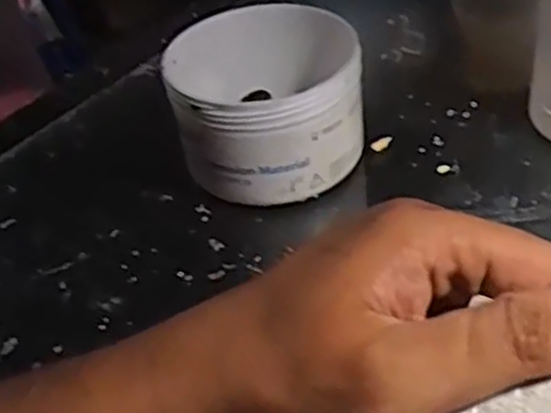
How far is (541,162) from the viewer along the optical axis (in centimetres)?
37.7

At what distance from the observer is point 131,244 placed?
1.214ft

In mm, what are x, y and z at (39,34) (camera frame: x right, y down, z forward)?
(-227, -166, 771)

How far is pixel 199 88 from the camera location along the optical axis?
0.39m

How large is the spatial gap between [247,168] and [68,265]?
0.09m

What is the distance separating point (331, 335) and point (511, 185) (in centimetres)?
19.5

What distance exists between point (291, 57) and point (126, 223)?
0.393 feet

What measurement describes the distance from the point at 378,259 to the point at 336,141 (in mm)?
158

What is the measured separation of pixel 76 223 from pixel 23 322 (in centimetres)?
5.8

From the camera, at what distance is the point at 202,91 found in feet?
1.27

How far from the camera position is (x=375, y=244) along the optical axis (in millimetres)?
213

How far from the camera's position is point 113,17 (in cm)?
82.0

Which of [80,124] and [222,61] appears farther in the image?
[80,124]

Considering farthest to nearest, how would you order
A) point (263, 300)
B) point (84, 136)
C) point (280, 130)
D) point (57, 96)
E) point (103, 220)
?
point (57, 96), point (84, 136), point (103, 220), point (280, 130), point (263, 300)

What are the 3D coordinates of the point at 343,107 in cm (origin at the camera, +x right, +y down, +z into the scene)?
(3.1, -4.5, 35.6)

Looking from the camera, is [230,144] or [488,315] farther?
[230,144]

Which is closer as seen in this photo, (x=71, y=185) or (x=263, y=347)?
(x=263, y=347)

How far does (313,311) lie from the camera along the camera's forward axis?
21.0cm

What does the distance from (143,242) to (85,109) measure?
0.12 m

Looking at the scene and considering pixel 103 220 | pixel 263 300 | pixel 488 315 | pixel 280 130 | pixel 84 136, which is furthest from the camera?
pixel 84 136

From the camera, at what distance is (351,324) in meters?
0.20

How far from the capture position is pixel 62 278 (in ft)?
1.17

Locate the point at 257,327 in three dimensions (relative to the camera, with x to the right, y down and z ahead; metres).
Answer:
(-0.005, 0.033, 0.215)
